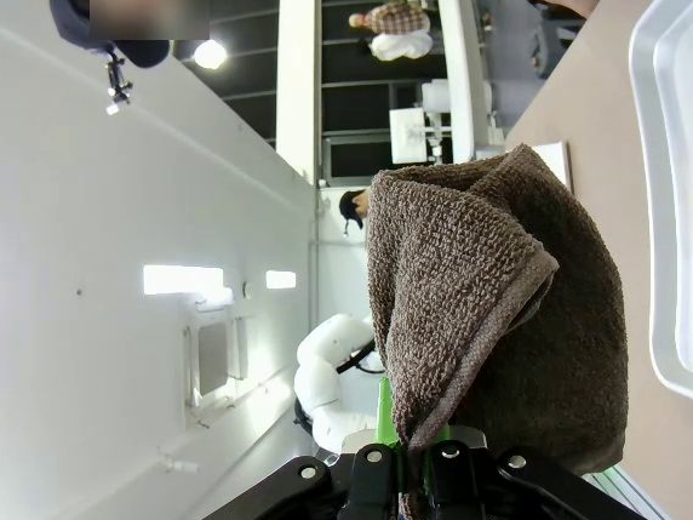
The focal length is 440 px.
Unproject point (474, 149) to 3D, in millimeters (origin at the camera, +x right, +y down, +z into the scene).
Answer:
(535, -461, 1762)

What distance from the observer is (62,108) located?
171.3 cm

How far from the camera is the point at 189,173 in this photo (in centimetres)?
298.7

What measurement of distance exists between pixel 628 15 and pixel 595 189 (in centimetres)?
25.5

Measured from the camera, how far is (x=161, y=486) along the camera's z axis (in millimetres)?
2323

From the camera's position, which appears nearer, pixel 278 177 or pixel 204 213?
pixel 204 213

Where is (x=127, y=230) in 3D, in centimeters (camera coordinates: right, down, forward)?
(-122.3, -17.1, 227.3)

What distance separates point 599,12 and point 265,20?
281.25 inches

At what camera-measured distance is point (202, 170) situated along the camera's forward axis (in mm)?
3169

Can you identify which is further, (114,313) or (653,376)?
(114,313)

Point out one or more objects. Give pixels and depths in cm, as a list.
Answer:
- brown cloth (488,323): 10.6 cm

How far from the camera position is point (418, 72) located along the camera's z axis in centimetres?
641.5

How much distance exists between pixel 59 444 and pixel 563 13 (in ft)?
10.490

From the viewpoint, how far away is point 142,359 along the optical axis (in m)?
2.332

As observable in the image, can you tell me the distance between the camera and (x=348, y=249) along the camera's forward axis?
20.728 ft

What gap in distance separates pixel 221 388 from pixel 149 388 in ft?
3.167

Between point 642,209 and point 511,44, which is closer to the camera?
point 642,209

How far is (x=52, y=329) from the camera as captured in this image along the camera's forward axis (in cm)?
165.3
